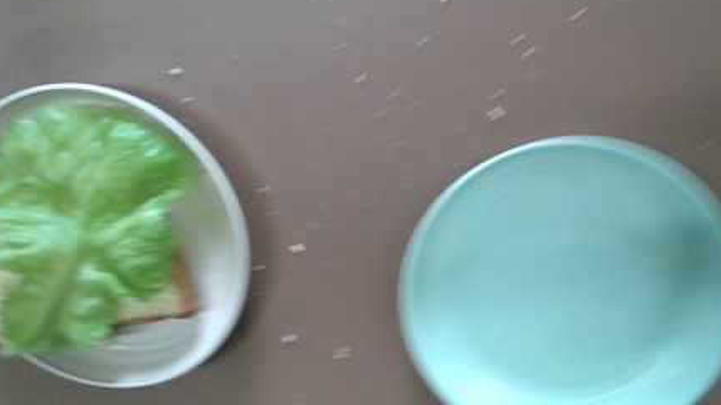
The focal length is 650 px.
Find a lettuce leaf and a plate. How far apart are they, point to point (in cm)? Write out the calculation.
Lettuce leaf: at (88, 178), depth: about 38.4 cm
Plate: at (572, 276), depth: about 40.1 cm
Gap in the image plane: about 29.6 cm
Depth gap = 40.1 - 38.4 = 1.7 cm
Distance = sqrt(gap in the image plane^2 + depth gap^2) = sqrt(29.6^2 + 1.7^2) = 29.6 cm
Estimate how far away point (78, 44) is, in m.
0.40
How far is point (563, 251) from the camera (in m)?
0.40
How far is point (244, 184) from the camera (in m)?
0.41
